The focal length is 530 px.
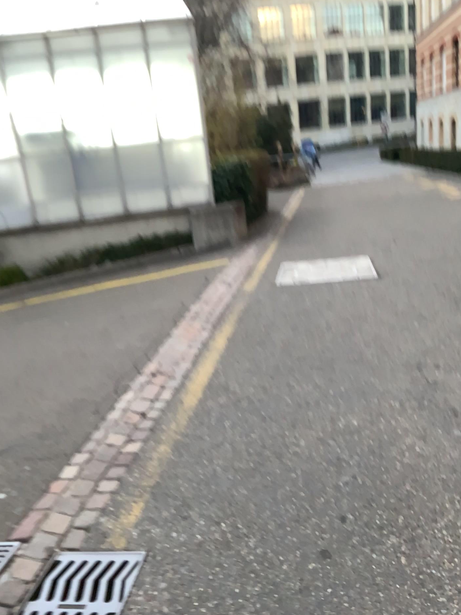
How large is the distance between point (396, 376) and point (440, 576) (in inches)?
61.5

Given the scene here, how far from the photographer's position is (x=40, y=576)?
198 cm

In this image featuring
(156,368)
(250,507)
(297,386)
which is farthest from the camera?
(156,368)

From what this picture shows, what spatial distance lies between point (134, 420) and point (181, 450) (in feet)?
1.60

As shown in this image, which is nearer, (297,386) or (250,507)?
(250,507)

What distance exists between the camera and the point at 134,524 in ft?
7.20

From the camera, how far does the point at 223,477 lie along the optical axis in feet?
7.95

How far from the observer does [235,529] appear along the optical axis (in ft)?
6.81

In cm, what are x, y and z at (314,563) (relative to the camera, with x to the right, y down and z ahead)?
(29, 89, 186)

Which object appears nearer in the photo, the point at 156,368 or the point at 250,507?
the point at 250,507

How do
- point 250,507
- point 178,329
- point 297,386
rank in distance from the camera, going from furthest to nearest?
1. point 178,329
2. point 297,386
3. point 250,507

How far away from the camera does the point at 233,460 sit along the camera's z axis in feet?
8.37

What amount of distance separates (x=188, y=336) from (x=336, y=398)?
1.70 metres

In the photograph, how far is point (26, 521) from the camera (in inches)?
88.3

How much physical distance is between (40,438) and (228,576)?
160cm

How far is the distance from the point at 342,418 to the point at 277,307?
2.15 meters

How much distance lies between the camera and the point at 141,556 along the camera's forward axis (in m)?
2.01

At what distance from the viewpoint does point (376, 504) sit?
2112mm

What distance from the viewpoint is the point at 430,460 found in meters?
2.33

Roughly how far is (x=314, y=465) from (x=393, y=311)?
7.39ft

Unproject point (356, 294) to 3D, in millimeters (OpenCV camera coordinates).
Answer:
(1172, -118, 4915)

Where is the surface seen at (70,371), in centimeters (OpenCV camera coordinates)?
(-121, 48, 401)
